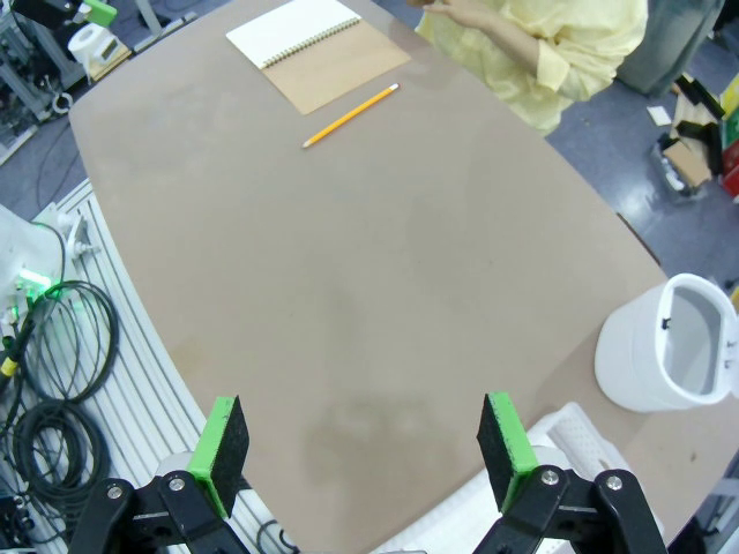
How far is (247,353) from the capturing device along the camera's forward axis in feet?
1.560

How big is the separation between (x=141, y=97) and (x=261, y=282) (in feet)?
1.440

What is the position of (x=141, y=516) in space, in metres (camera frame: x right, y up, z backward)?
(-0.056, -0.057, -0.082)

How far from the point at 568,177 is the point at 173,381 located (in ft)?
2.192

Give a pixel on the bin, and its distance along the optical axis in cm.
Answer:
(672, 359), 43.8 cm

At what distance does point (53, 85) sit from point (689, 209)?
337.4 cm

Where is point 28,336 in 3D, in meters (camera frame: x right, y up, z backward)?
(-0.623, -0.089, -0.580)

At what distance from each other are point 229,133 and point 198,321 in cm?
28.5

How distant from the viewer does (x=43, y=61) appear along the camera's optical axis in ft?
5.009

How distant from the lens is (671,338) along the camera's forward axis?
17.27 inches

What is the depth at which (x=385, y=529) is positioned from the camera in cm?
41.3

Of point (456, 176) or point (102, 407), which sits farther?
point (102, 407)

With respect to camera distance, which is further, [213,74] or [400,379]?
[213,74]

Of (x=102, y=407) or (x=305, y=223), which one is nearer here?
(x=305, y=223)

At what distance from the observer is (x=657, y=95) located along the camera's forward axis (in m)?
1.726

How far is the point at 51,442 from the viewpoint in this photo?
55.7 cm

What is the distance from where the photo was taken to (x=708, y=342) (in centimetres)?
38.2

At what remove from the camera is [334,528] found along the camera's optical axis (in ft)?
1.359
